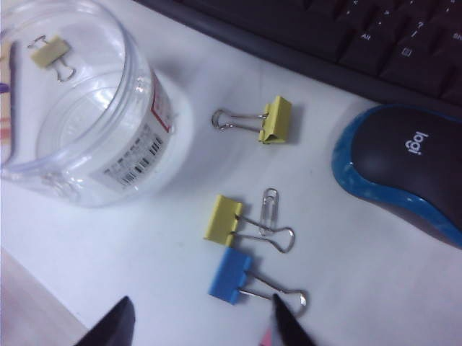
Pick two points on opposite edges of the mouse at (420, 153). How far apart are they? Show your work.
True size ~ 4.9 cm
Edges: (391, 210), (439, 116)
Apparent size = sqrt((439 - 391)**2 + (210 - 116)**2) = 106 px
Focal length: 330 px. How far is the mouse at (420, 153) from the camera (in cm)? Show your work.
Distance = focal length * true size / apparent size = 330 * 4.9 / 106 = 15.3 cm
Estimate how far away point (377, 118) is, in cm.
16.3
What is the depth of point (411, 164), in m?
0.146
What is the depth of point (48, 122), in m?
0.228
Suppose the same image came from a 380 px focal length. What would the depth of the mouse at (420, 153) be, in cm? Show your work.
Distance = focal length * true size / apparent size = 380 * 4.9 / 106 = 17.6 cm
